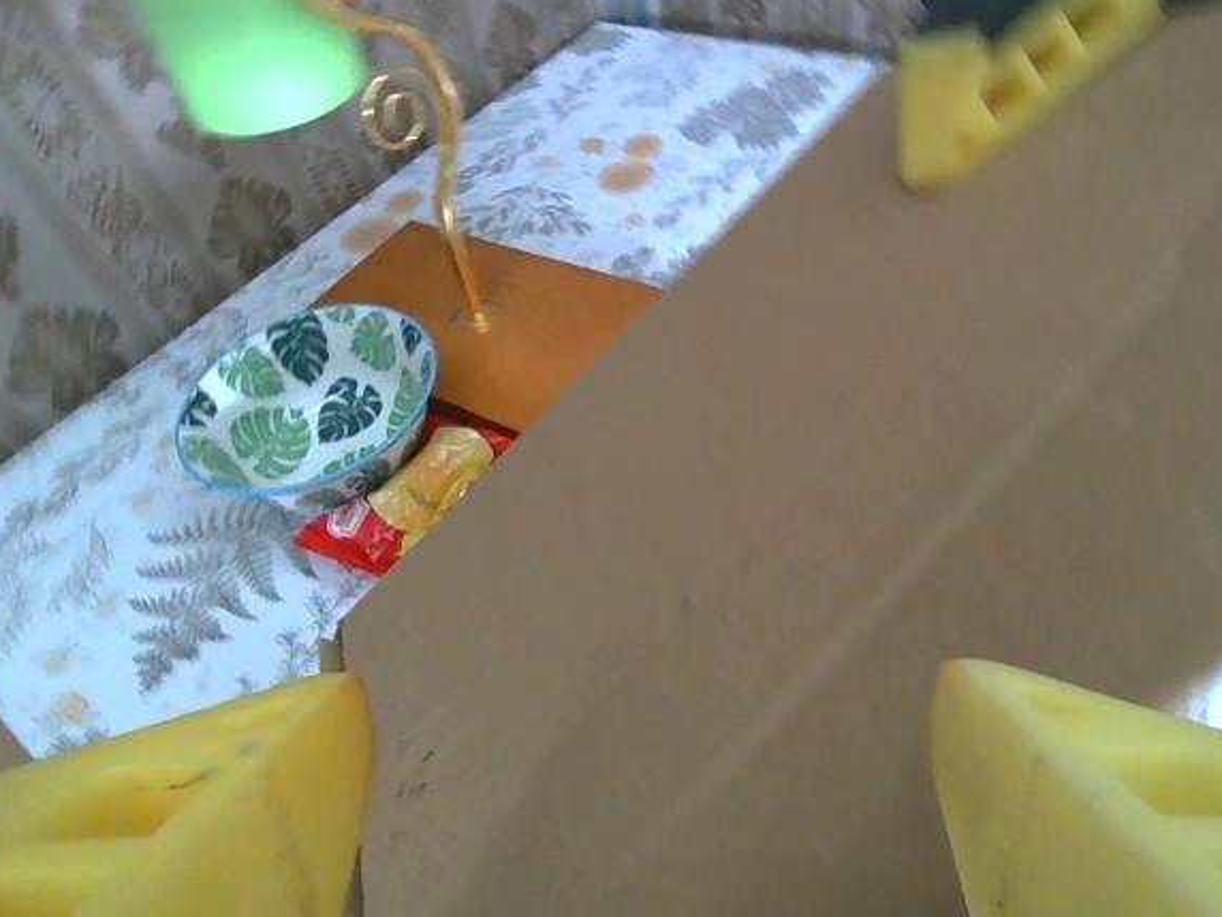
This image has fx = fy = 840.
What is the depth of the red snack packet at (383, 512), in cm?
38.0
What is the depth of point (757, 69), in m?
0.664
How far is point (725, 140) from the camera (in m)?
0.595
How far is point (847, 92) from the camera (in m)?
0.617
